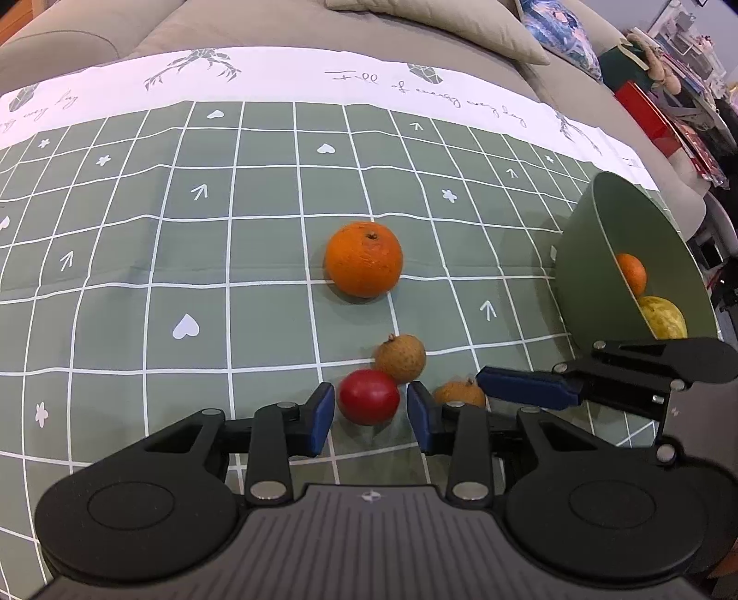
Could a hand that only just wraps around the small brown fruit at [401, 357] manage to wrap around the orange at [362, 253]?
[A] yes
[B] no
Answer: [B]
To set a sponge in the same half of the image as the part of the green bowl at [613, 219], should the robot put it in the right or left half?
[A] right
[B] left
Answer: [A]
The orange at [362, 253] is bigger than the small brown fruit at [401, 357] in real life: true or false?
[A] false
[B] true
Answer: [B]
